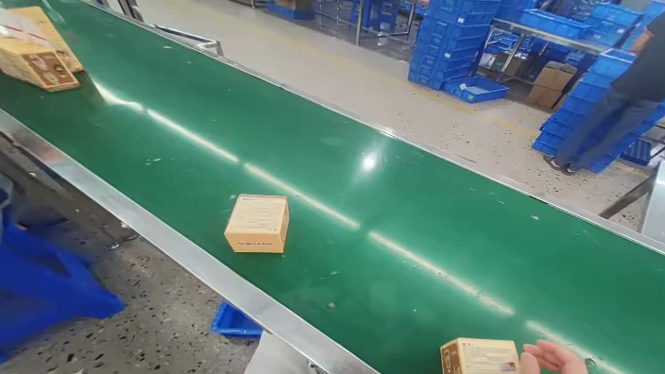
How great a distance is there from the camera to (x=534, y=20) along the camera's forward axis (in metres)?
2.634

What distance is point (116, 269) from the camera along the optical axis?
4.327ft

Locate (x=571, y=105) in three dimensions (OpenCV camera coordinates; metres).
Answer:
(1.649, -0.753, 1.951)

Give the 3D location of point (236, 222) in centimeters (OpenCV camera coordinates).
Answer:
(-14.1, 7.2, 47.1)

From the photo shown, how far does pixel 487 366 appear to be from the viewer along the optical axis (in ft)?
0.869

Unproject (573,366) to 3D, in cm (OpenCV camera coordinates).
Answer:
(22.7, 22.3, 21.0)

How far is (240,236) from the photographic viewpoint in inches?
18.08

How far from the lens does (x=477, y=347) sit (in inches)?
11.16

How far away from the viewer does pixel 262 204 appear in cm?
49.9

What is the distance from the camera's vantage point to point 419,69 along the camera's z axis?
3.003 m

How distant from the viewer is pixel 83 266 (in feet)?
4.227

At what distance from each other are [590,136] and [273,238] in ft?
7.517

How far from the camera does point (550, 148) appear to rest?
2.064m
